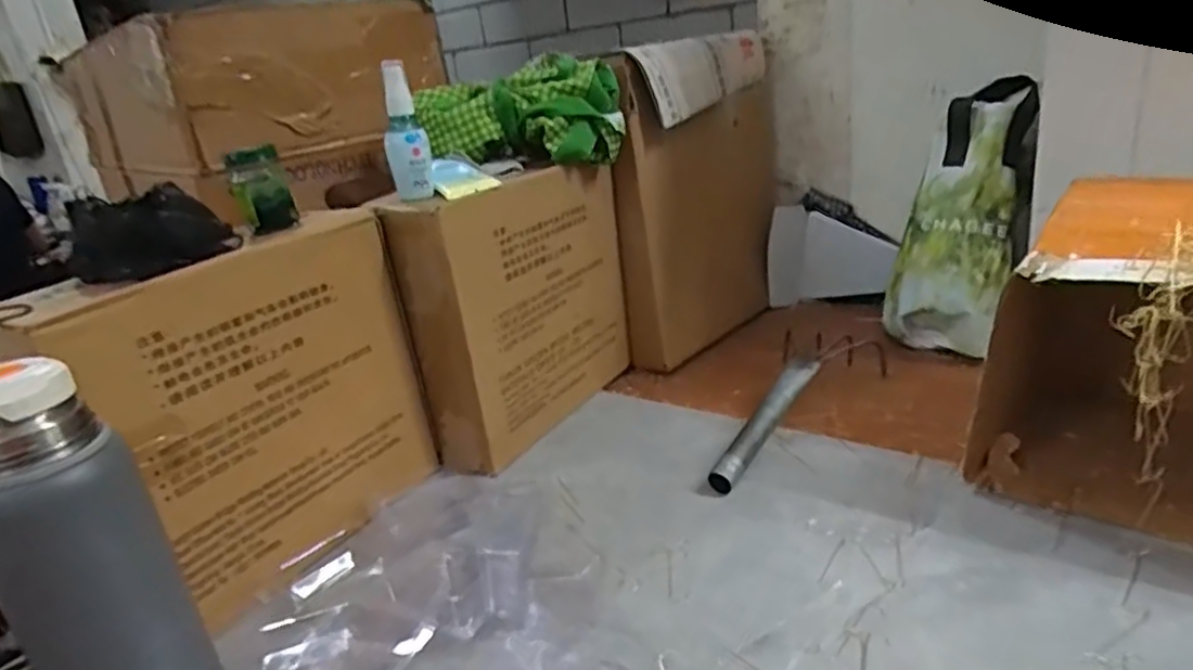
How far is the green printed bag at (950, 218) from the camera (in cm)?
84.2
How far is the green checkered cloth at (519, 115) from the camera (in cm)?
77.5
